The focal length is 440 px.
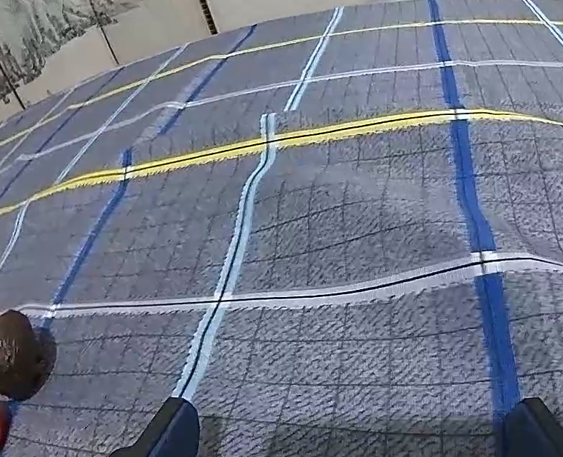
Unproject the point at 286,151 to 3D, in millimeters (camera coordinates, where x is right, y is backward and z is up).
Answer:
(2, -237, 42)

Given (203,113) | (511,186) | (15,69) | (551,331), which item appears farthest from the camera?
(15,69)

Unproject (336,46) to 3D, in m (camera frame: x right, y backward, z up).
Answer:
(0.042, -0.359, 0.160)

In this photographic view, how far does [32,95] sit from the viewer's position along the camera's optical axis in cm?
133.9

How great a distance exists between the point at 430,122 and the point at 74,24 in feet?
4.240

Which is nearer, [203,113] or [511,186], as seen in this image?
[511,186]

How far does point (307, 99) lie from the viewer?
289mm

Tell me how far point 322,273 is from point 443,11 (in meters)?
0.349

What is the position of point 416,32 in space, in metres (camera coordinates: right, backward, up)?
(0.110, -0.344, 0.174)

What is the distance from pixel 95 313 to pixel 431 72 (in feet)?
0.828

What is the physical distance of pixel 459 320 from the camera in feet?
0.415

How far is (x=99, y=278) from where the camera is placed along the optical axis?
0.215m

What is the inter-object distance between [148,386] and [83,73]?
135.9 cm

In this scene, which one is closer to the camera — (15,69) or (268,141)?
(268,141)

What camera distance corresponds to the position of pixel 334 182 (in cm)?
20.1

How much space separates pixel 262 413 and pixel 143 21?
3.565 ft

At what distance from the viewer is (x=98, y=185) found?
29.4 centimetres

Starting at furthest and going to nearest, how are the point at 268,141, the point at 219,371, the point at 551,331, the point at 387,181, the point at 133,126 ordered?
the point at 133,126
the point at 268,141
the point at 387,181
the point at 219,371
the point at 551,331

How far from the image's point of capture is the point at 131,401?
15.1 cm

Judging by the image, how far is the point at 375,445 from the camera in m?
0.111

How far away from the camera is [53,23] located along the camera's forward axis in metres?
1.126

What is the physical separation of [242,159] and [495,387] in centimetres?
18.2
